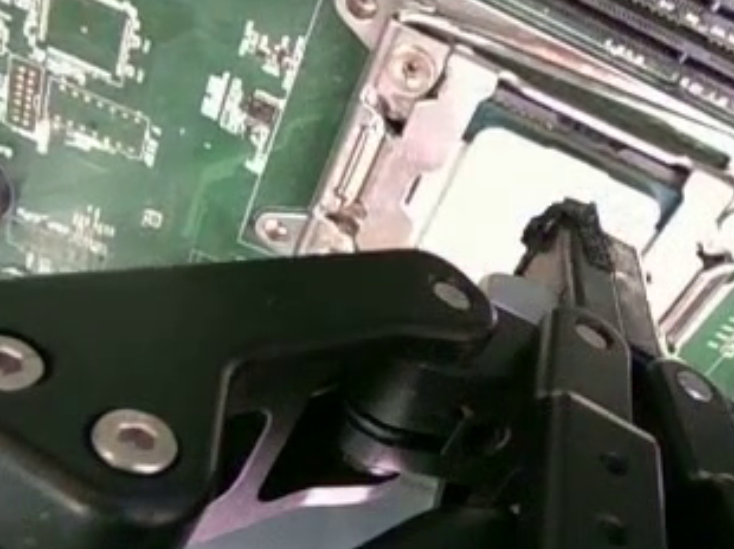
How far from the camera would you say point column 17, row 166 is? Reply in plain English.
Estimated at 8.4 inches.
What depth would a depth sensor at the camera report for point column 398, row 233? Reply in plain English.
Maybe 7.6 inches.
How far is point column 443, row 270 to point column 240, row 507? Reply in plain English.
Straight line: 1.5 inches.
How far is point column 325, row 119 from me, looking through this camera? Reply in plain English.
It's roughly 7.4 inches from the lens.
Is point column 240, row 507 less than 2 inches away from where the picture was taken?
Nope
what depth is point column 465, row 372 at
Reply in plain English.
4.3 inches from the camera.
